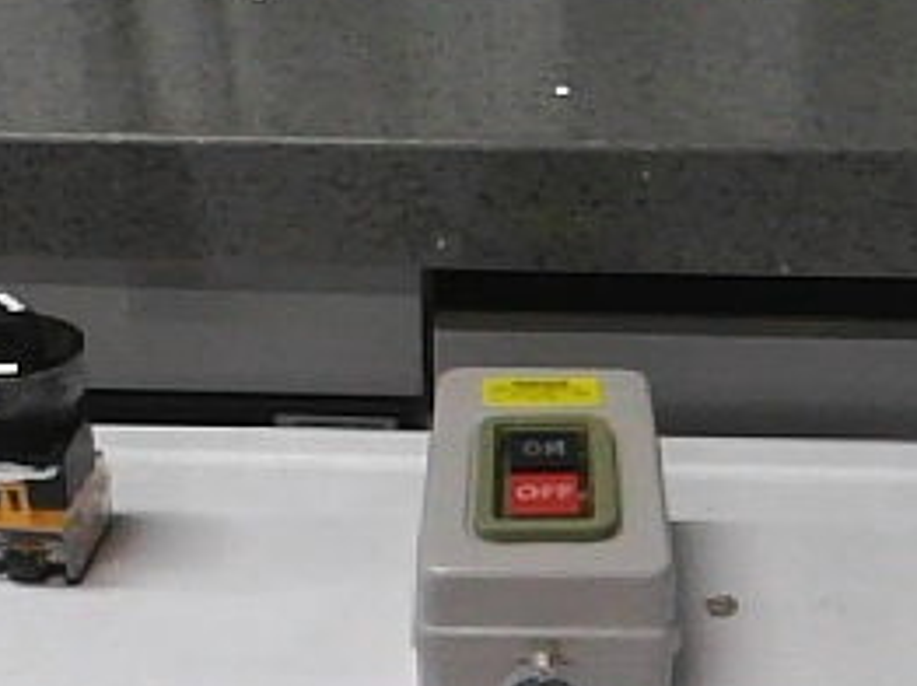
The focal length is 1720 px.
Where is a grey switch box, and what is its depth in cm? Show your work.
Location: (547, 558)
Endpoints: (418, 556), (670, 556)
Size in pixels = 670 - 418 = 252 px
Physical size ≈ 5.6 cm
Depth = focal length · physical size / size in pixels = 1720 · 5.6 / 252 = 38.2 cm
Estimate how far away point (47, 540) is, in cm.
45.8
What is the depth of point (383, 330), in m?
0.531
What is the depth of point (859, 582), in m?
0.462
